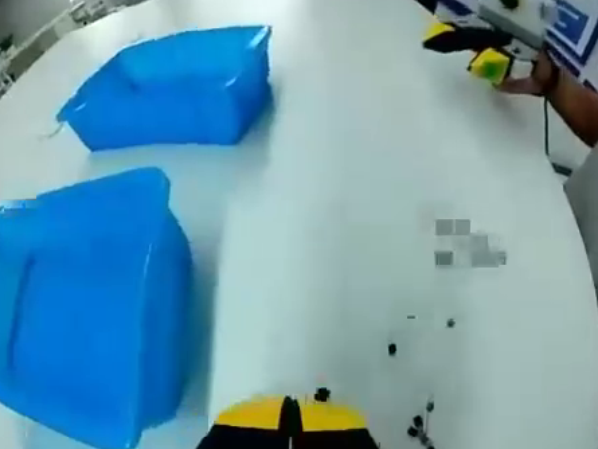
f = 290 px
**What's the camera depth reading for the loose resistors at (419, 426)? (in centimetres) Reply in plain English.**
The distance between the camera and the loose resistors at (419, 426) comes out to 10.9 cm.

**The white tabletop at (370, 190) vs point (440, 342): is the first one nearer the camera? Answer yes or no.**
No.

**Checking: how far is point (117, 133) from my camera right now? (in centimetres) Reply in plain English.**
The scene depth at point (117, 133) is 18.9 cm.

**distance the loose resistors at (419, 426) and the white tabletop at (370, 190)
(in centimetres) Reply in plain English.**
The distance of the loose resistors at (419, 426) from the white tabletop at (370, 190) is about 14.4 cm.

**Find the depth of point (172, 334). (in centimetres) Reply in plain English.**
Point (172, 334) sits 11.8 cm from the camera.

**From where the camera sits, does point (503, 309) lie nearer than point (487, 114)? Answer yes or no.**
Yes.

